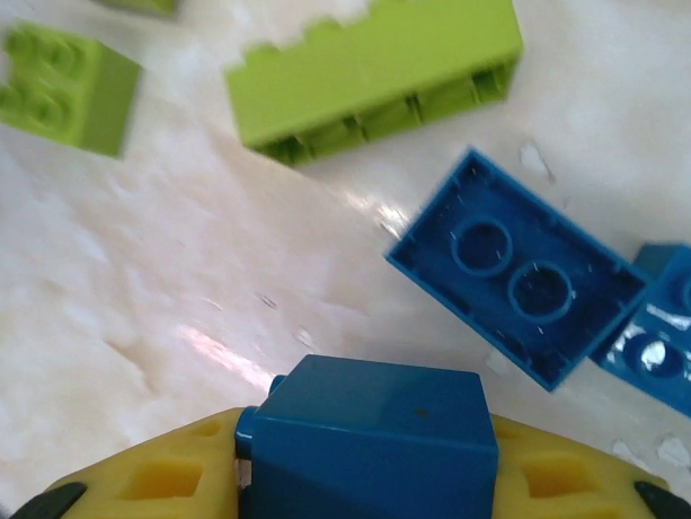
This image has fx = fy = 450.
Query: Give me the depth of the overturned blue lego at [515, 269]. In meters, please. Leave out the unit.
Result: 0.100
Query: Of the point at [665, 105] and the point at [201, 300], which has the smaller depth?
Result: point at [665, 105]
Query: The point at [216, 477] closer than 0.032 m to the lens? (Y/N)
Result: N
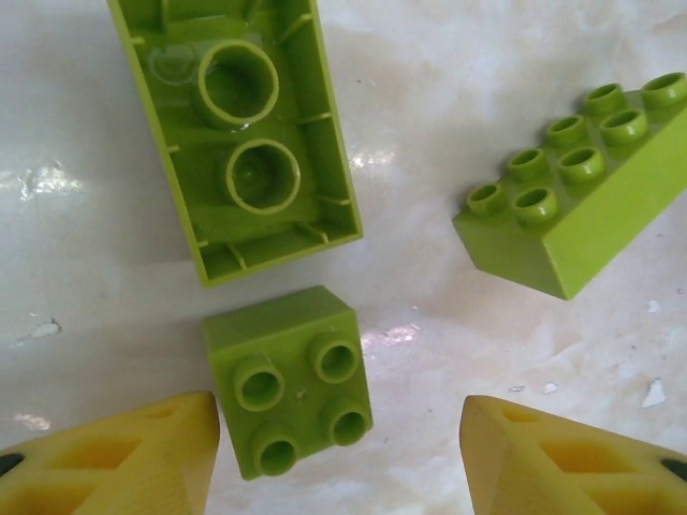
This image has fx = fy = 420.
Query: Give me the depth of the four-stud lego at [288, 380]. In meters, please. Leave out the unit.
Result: 0.087
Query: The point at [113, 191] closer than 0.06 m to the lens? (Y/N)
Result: N
